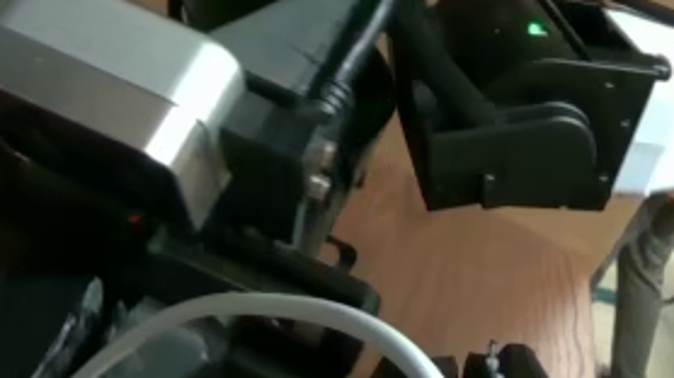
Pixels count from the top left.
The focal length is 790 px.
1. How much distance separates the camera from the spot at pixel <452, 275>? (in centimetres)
89.9
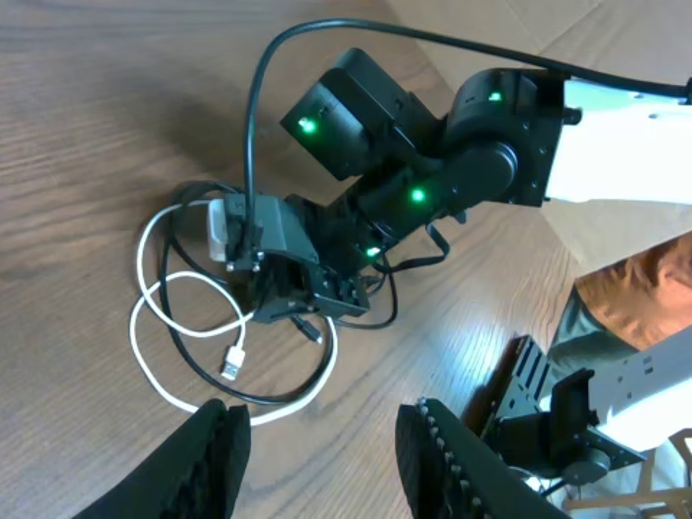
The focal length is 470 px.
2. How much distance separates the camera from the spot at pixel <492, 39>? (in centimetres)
87.1
